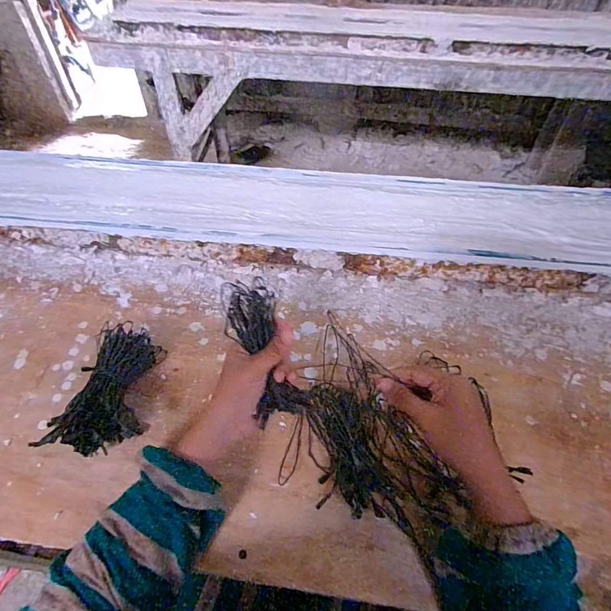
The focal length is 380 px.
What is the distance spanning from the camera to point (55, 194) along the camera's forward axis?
59.6cm

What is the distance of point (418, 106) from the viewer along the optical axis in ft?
7.45

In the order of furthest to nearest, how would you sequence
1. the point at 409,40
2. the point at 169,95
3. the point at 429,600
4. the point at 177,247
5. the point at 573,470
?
the point at 169,95, the point at 409,40, the point at 177,247, the point at 573,470, the point at 429,600

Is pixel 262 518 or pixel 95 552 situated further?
pixel 262 518

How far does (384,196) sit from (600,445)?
16.67 inches

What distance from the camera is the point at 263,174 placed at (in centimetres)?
64.6

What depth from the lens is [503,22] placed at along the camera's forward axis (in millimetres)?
1302

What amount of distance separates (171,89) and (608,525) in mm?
1542

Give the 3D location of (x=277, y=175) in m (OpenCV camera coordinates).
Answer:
(-0.050, -0.223, 0.647)

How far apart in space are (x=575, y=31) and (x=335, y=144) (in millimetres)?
1258

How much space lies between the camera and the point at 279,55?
121.4 cm

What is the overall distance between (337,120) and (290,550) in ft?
7.80

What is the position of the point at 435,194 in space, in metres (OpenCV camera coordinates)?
(0.204, -0.177, 0.619)

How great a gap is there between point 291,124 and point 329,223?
2018mm

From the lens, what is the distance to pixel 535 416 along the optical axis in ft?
1.51

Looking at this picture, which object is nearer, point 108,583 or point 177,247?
point 108,583

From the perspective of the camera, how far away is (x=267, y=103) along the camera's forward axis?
2.28 m

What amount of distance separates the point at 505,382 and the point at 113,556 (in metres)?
0.46

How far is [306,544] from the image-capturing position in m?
0.36

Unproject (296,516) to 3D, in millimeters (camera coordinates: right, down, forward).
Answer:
(-11, 211, 373)

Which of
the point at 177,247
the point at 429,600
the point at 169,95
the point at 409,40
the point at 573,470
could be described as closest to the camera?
the point at 429,600

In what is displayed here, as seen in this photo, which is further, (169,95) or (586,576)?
(169,95)

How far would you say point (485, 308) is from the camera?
1.833ft
